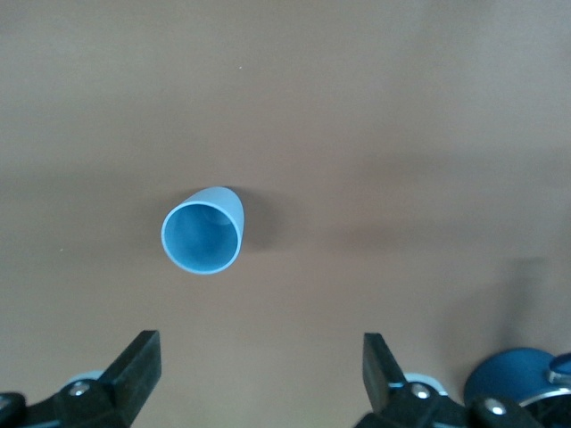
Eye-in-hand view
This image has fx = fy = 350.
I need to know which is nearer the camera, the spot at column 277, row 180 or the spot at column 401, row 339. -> spot at column 277, row 180
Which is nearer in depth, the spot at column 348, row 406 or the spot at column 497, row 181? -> spot at column 497, row 181
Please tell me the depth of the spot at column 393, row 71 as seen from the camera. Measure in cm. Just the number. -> 38.3
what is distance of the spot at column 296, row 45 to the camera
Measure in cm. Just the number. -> 37.4
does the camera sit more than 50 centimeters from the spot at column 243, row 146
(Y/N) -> N.
